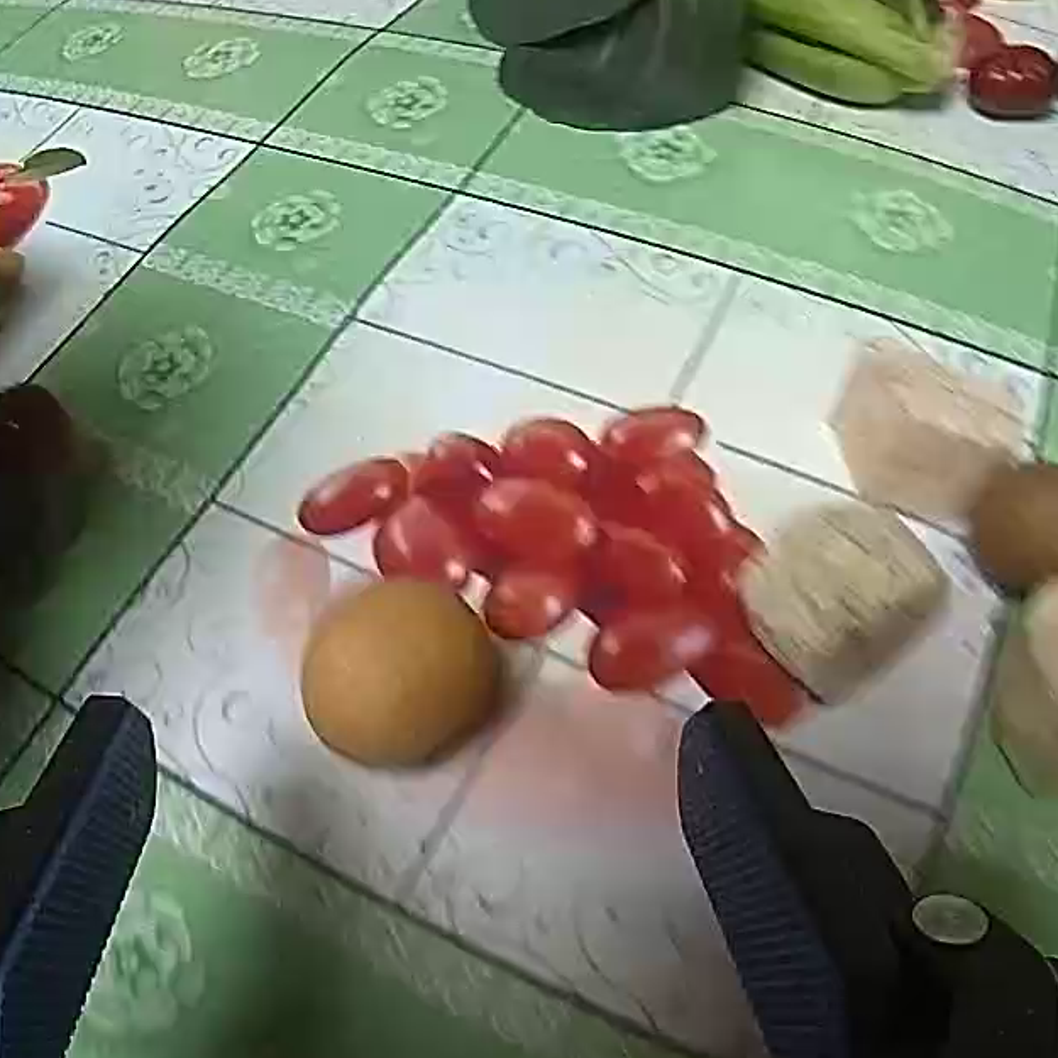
Looking at the brown fruit at (398,669), how wide is it, in cm? Digits only. 2.8
